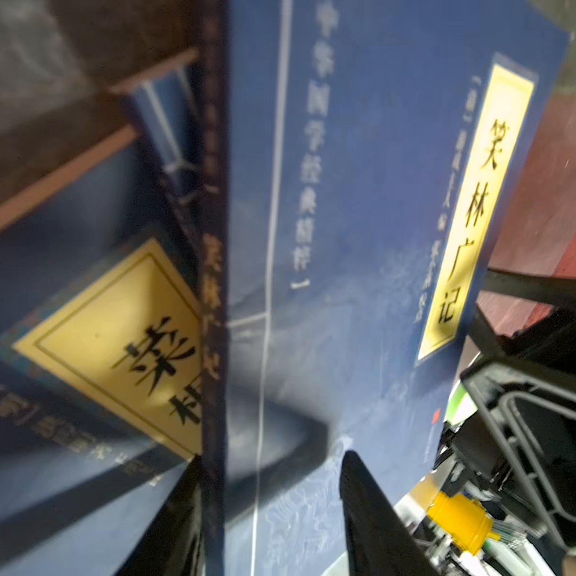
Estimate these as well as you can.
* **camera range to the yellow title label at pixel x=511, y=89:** 9.5 cm.
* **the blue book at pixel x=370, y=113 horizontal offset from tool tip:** Right: 1.8 cm.
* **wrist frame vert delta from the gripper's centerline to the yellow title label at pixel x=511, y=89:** Up: 9.4 cm.
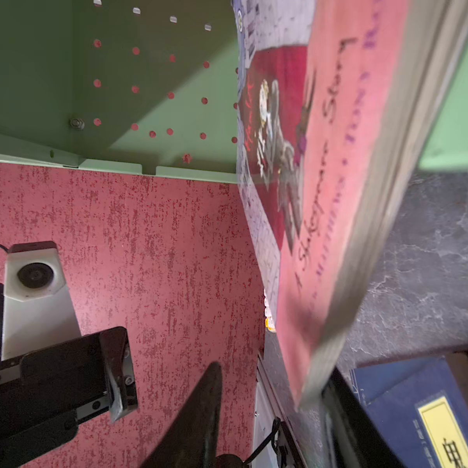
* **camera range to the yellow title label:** 14.5 cm.
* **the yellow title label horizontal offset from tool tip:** Right: 9.8 cm.
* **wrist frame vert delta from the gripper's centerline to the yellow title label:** Down: 7.1 cm.
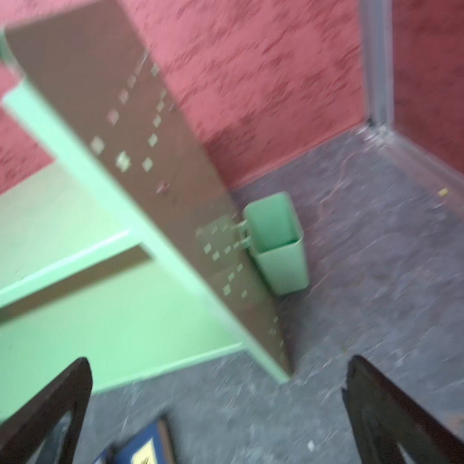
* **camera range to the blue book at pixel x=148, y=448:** 31.3 cm.
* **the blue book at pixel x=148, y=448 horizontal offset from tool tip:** Left: 8.2 cm.
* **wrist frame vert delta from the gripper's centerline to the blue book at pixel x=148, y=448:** Down: 27.5 cm.
